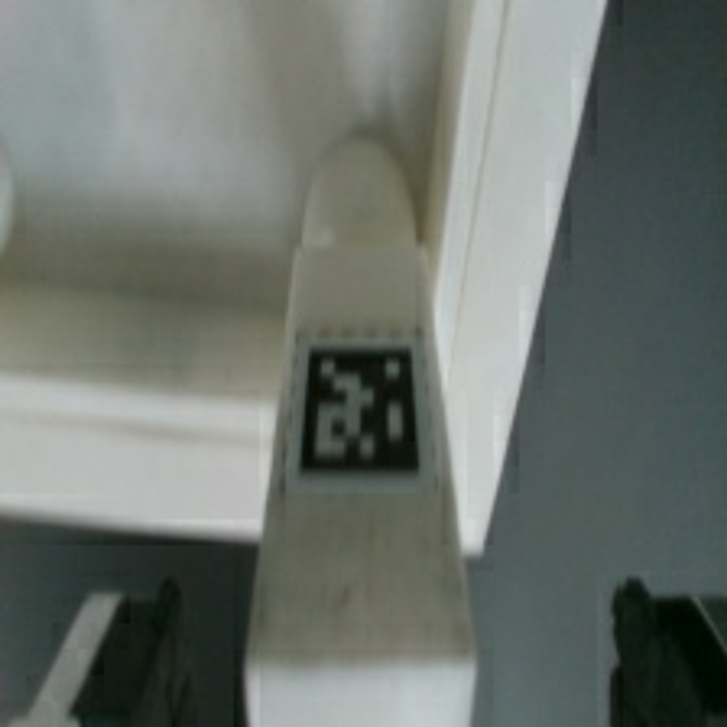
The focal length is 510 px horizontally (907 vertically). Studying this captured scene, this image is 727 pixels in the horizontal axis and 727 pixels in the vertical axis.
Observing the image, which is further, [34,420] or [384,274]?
[34,420]

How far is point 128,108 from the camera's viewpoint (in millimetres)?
142

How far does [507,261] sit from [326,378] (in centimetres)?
5.7

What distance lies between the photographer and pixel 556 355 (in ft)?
0.59

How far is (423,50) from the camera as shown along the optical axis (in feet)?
0.46

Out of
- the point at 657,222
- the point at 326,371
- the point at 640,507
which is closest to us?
the point at 326,371

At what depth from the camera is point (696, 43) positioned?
143 mm

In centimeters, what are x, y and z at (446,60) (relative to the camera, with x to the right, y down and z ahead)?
(2.0, -4.4, 13.5)

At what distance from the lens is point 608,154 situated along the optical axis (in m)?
0.15

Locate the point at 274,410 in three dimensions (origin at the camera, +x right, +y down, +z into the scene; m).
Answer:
(-0.027, 0.009, 0.148)

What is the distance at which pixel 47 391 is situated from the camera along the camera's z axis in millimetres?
143

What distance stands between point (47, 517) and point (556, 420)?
19.6 centimetres

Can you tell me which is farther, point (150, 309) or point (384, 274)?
point (150, 309)

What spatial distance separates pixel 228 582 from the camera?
21.5 centimetres

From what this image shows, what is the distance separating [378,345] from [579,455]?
0.12m

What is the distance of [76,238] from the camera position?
0.15 m

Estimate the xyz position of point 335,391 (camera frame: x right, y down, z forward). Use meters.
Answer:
(-0.006, 0.004, 0.097)

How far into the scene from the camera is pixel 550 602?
22.6 centimetres

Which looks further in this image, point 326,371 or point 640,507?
point 640,507

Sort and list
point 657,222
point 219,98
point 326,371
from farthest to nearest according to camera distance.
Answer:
point 657,222
point 219,98
point 326,371

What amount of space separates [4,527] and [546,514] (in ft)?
0.70

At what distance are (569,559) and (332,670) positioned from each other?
174 mm

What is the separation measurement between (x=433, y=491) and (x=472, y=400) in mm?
64
